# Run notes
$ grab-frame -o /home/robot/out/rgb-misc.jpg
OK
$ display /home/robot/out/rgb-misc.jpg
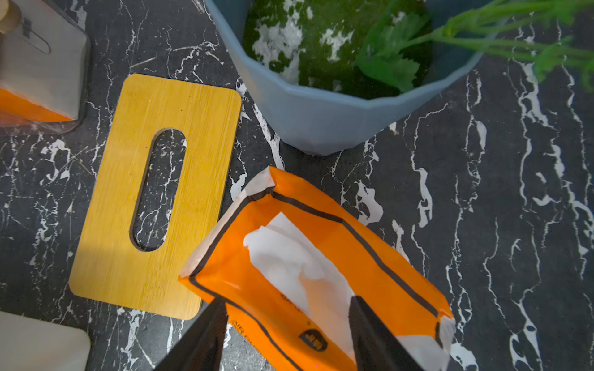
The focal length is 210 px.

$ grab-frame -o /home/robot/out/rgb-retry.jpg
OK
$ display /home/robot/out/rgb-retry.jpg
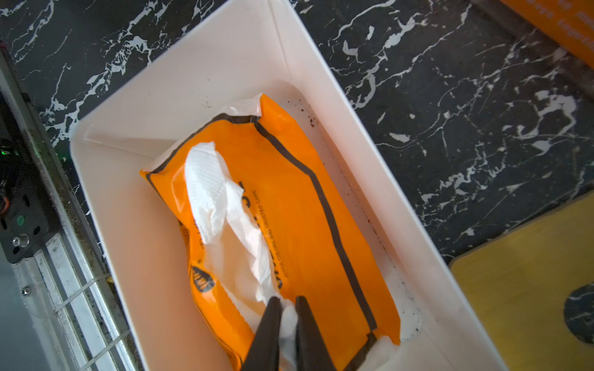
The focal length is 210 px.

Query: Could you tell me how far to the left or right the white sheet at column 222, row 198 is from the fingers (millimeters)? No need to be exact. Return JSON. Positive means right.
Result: {"right_mm": -29}
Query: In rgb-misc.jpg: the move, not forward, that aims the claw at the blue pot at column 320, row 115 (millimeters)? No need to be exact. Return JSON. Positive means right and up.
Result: {"right_mm": 14, "up_mm": 73}
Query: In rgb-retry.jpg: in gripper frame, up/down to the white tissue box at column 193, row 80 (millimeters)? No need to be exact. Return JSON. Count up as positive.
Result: {"up_mm": 86}
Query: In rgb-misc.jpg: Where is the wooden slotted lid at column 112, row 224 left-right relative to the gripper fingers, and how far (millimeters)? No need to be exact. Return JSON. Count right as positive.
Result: {"right_mm": -171}
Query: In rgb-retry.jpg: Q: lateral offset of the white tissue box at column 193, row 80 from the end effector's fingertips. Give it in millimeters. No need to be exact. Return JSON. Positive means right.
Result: {"right_mm": -62}
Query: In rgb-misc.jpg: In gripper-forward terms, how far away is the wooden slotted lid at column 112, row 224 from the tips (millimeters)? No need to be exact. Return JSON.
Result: {"estimate_mm": 99}
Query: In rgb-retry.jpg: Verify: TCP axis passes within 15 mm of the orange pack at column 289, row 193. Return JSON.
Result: {"estimate": false}
